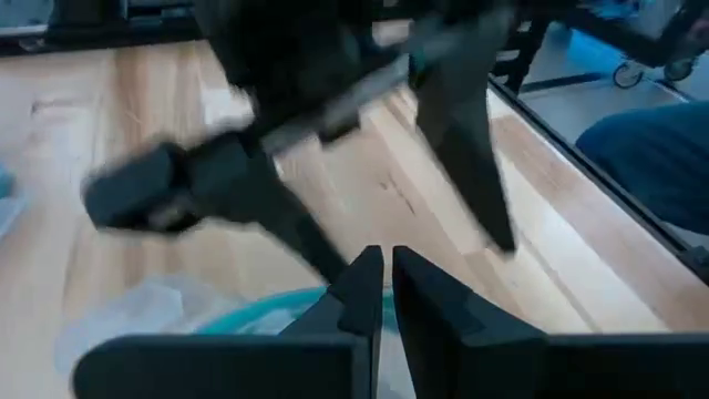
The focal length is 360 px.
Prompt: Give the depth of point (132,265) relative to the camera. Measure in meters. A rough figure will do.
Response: Its depth is about 0.19 metres.

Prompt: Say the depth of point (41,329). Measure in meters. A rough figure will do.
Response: Its depth is about 0.16 metres.

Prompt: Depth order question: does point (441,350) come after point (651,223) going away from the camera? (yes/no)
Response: no

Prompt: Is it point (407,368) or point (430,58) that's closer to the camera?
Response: Point (430,58), it seems.

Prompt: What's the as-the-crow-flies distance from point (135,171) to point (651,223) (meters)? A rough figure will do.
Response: My estimate is 0.30 metres.

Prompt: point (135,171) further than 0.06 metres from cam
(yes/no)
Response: yes

